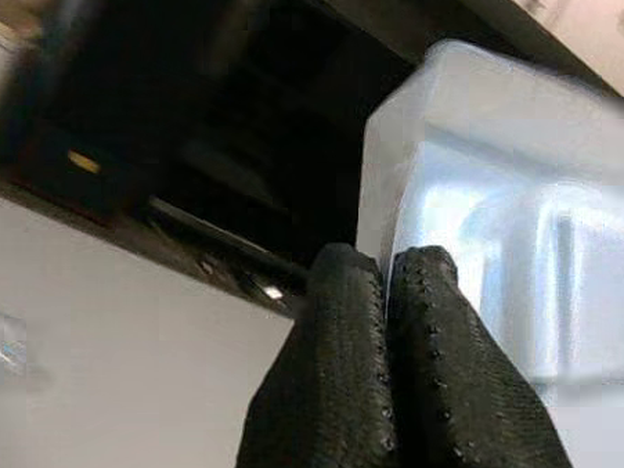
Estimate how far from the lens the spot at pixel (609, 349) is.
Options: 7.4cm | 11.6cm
11.6cm
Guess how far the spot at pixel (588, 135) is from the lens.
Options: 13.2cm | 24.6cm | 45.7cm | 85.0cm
13.2cm
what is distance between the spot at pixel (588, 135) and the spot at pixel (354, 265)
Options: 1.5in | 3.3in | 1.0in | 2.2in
3.3in
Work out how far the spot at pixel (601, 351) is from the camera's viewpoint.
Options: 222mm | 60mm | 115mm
115mm
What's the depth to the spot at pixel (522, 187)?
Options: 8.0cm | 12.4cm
12.4cm
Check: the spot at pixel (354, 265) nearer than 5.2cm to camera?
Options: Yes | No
No
